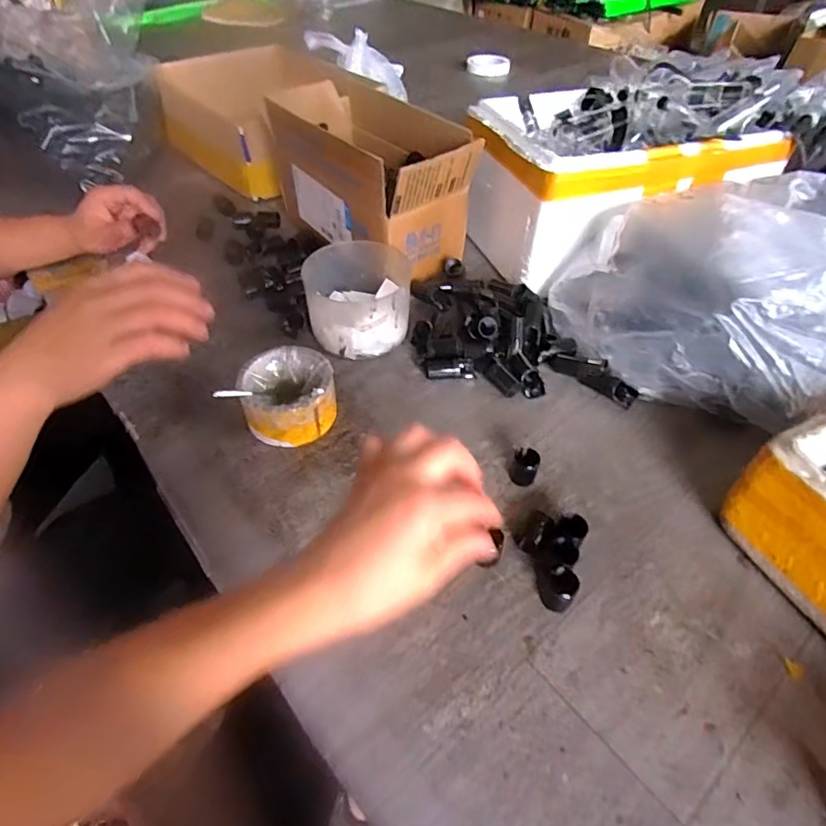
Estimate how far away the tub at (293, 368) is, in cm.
49.2
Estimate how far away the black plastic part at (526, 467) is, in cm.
45.3
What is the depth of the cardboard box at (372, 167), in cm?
65.4
